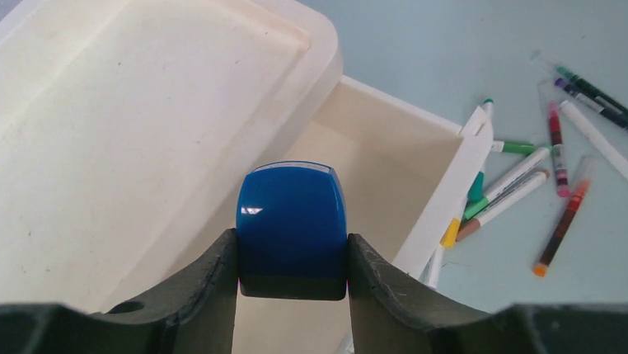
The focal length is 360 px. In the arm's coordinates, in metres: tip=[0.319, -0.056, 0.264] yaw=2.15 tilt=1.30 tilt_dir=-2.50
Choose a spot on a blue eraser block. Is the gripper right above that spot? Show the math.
Blue eraser block: at (289, 218)
Going straight down, the gripper lands at: (299, 241)
Gap right in the image: about 0.002 m
Gap up in the image: about 0.003 m
Image right, in the arm's axes = (cos(yaw), sin(yaw)) = (cos(2.15), sin(2.15)) = (-0.547, 0.837)
Image up, in the arm's axes = (-sin(yaw), cos(yaw)) = (-0.837, -0.547)
Move = gap right * image right + gap up * image up = 0.002 * (-0.547, 0.837) + 0.003 * (-0.837, -0.547) = (-0.004, 0.000) m
Goal = tip + move = (0.319, -0.056) + (-0.004, 0.000) = (0.315, -0.056) m
Length of the move = sqrt((-0.004)^2 + 0.000^2) = 0.004 m
Lined up (within 0.02 m)? 0.004 < 0.02, so yes
